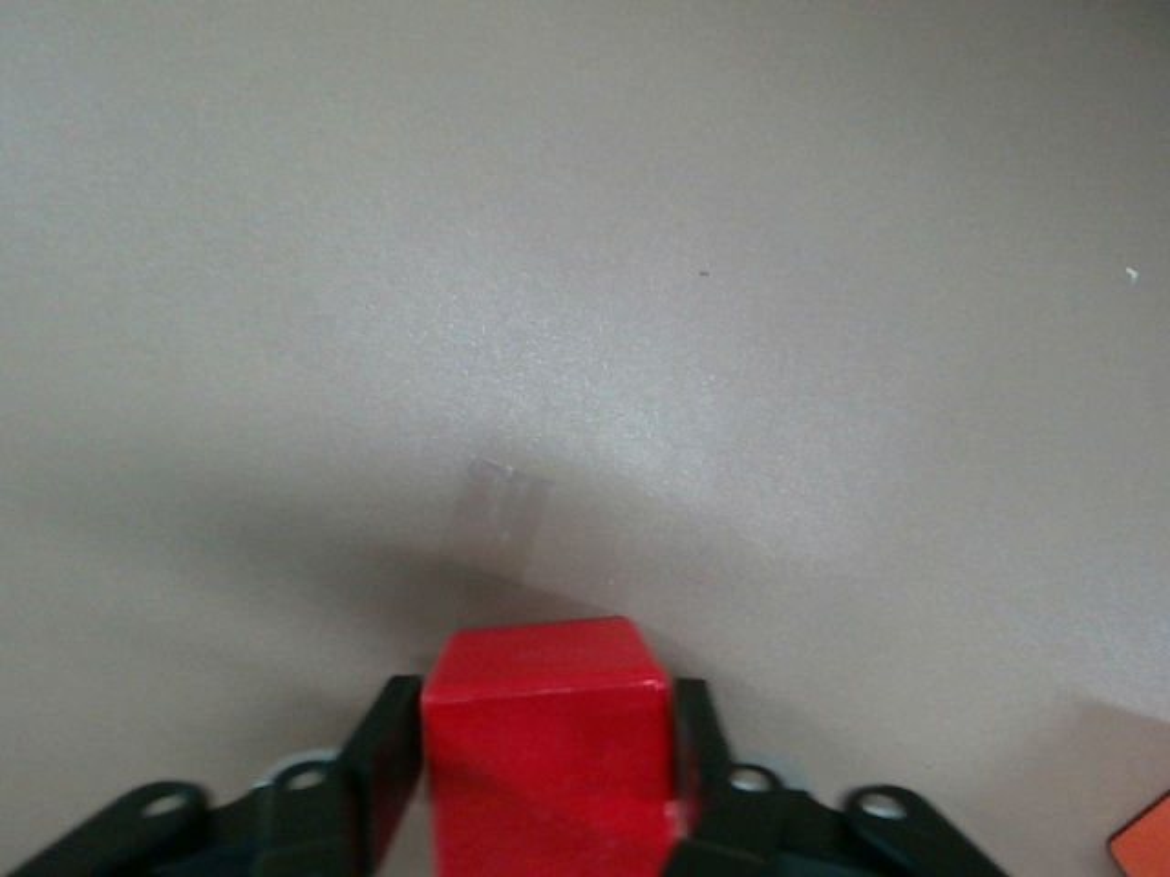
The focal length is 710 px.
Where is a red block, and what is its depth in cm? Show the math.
Location: (549, 729)
Edges: (426, 755), (671, 745)
Size in pixels = √((671 − 426)² + (755 − 745)²) = 245 px
Real size ≈ 4.9 cm
Depth = focal length × real size / size in pixels = 710 × 4.9 / 245 = 14.2 cm
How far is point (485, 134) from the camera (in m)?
0.186
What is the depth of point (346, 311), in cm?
18.3
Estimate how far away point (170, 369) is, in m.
0.179
